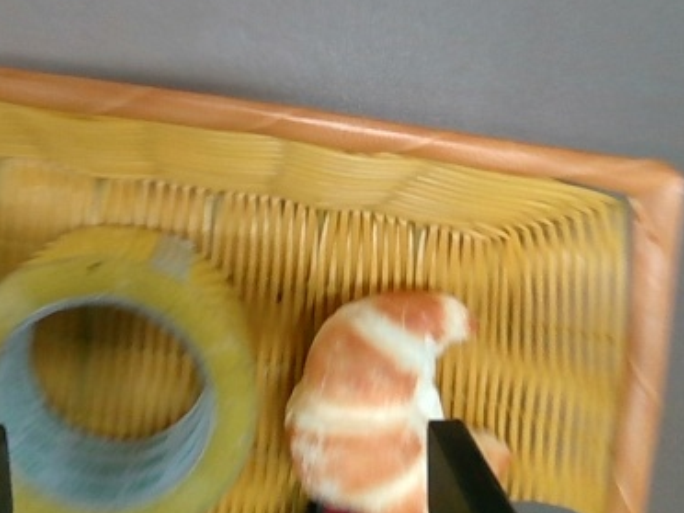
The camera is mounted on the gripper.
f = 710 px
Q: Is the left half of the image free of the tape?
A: no
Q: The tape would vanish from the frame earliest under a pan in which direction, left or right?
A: right
